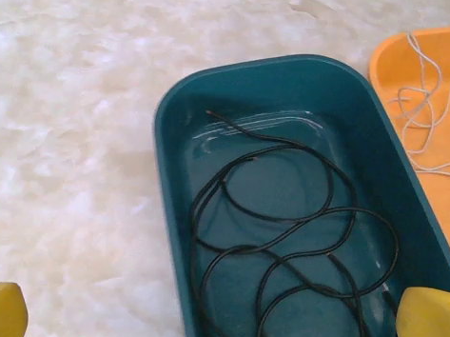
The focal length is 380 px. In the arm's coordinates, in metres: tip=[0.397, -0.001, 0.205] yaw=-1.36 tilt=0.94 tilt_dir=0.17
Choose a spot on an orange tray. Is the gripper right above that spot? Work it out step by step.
Orange tray: at (443, 31)
Where the gripper would land: (199, 336)
Offset right in the image ≈ 0.197 m
Offset up in the image ≈ 0.227 m
Image right, in the arm's axes = (cos(yaw), sin(yaw)) = (cos(-1.36), sin(-1.36)) = (0.209, -0.978)
Image up, in the arm's axes = (-sin(yaw), cos(yaw)) = (0.978, 0.209)
Move = offset right · image right + offset up · image up = 0.197 · (0.209, -0.978) + 0.227 · (0.978, 0.209) = (0.263, -0.145) m
New position = tip + move = (0.397, -0.001) + (0.263, -0.145) = (0.660, -0.146) m
Distance to move = √(0.263² + (-0.145)²) = 0.300 m
Lined up (within 0.02 m)? 0.300 ≥ 0.02, so no
